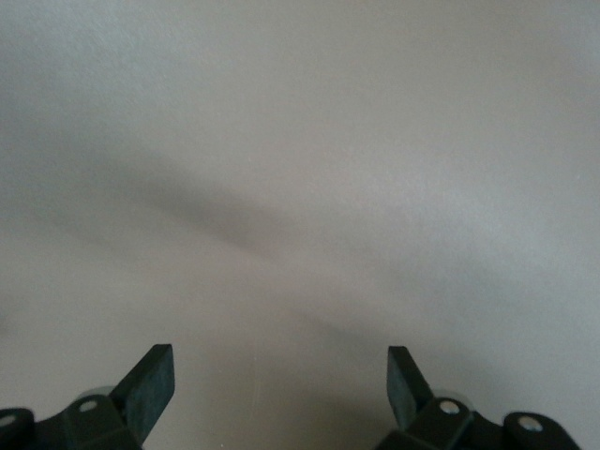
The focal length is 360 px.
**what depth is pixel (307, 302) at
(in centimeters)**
27.9

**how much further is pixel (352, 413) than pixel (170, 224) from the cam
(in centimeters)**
4.7

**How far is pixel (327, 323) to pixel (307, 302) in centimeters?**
2.5

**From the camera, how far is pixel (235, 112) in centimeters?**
24.4

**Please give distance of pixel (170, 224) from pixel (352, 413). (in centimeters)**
21.5

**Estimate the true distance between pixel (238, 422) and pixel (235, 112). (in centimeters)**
24.5

